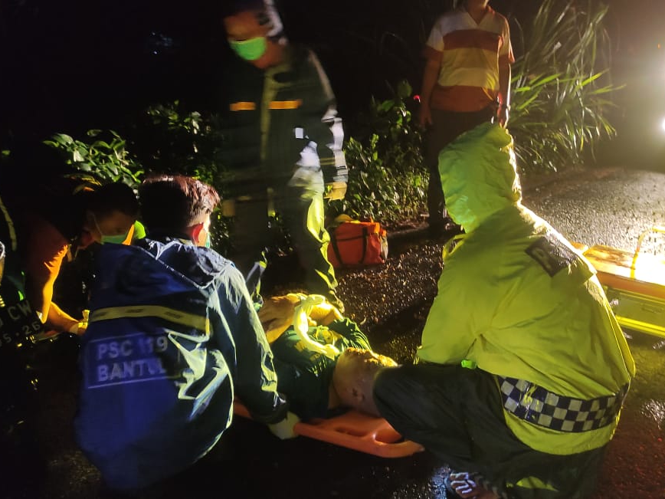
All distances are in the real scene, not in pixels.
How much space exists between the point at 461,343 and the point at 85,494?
5.83 feet

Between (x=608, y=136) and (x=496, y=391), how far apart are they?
7975 millimetres

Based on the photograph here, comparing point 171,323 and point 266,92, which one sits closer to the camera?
point 171,323

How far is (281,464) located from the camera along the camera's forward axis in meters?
2.48

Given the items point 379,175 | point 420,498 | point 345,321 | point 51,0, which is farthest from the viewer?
point 51,0

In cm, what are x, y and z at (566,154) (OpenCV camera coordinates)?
(349, -142, 780)

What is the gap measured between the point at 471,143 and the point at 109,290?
4.50 ft

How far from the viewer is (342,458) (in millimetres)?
2498

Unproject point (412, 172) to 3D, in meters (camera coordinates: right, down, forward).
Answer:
(0.94, -0.90, 6.14)

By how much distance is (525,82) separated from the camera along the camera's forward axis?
752 centimetres

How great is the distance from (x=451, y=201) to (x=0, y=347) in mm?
2073

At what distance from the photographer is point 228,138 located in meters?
3.43

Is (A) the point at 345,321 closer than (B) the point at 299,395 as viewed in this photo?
No

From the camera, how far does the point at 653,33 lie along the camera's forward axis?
1070 centimetres

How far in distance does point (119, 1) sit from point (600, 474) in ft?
24.7

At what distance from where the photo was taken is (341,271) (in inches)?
172

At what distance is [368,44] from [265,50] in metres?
5.21

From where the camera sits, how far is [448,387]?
6.86 feet

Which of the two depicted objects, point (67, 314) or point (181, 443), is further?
point (67, 314)

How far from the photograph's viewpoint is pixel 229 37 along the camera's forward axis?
10.6 ft

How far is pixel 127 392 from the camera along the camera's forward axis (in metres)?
1.76

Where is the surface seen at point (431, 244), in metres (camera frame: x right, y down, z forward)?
(0.94, -0.04, 4.96)

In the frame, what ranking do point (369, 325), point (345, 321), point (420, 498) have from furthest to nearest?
point (369, 325)
point (345, 321)
point (420, 498)
